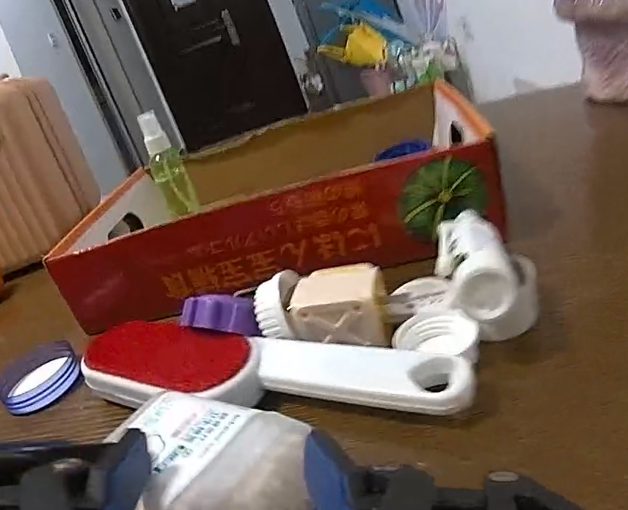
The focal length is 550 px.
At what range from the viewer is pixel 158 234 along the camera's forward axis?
1.170 feet

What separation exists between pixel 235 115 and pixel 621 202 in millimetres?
4746

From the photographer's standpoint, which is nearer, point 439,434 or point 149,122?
point 439,434

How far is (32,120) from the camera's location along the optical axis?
577 mm

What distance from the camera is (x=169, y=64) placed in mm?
4629

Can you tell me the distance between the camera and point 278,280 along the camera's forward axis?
287mm

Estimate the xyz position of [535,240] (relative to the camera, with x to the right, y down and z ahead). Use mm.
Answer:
(147, -12, 340)

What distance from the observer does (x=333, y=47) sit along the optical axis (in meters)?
2.78

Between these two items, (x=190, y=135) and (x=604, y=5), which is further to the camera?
(x=190, y=135)

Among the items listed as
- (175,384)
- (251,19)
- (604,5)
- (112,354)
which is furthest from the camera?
(251,19)

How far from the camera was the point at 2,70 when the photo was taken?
2465mm

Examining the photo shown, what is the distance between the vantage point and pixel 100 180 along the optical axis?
10.424 feet

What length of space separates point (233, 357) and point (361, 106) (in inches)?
13.43

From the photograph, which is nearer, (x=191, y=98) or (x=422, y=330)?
(x=422, y=330)

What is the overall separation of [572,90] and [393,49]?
6.061 ft

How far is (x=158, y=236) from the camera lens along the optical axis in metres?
0.36

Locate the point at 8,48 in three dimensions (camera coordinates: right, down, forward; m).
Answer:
(-1.561, -1.150, 2.424)

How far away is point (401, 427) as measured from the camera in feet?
0.76

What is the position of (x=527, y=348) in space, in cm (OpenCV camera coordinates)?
(10.6, 4.3, 25.2)

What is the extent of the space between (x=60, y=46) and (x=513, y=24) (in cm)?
285.4

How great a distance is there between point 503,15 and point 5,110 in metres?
1.37

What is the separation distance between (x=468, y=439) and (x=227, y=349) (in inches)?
5.11

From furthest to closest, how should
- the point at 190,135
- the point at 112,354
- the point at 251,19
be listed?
the point at 190,135, the point at 251,19, the point at 112,354
